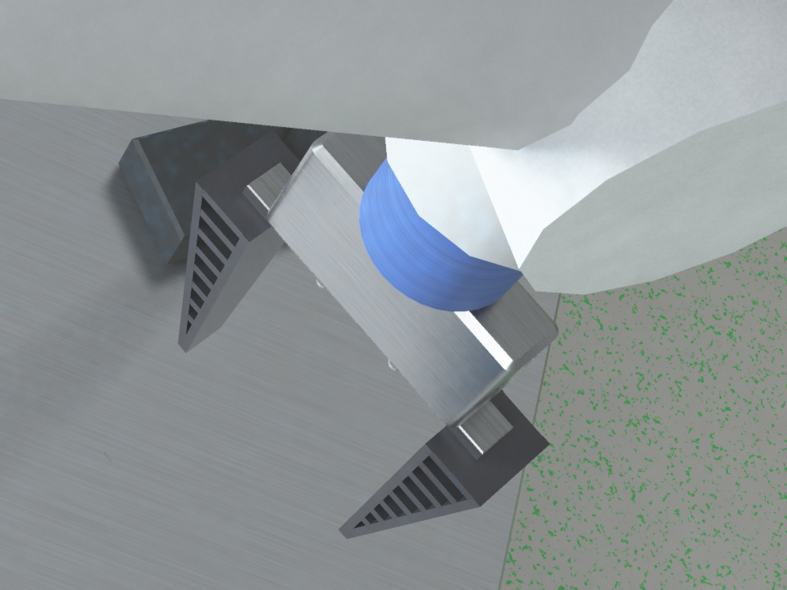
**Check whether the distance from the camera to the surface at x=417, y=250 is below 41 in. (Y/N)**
Y

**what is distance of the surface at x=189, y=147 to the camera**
Approx. 37.4 in

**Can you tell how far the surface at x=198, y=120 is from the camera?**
Approx. 39.1 in

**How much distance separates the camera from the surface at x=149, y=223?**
Approx. 37.4 in

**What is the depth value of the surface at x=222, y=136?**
Approx. 37.8 in

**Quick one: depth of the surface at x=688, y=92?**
Approx. 15.5 in

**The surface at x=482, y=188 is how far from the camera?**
Approx. 18.5 in

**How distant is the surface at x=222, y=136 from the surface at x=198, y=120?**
Approx. 1.5 in

